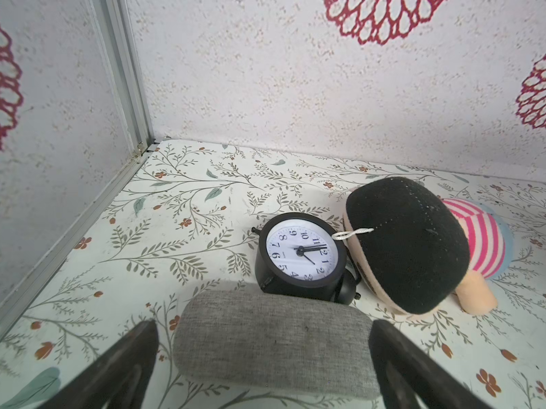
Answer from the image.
Operator: From the gripper's fingertips, is the black alarm clock at most 260 mm away in a straight line? Return a boolean.
Robot: true
Operator: Would the grey fabric case seen at (289, 344) be close enough for the gripper fingertips to reach if they can move at most 40 mm in a straight line? Return a boolean.
Robot: false
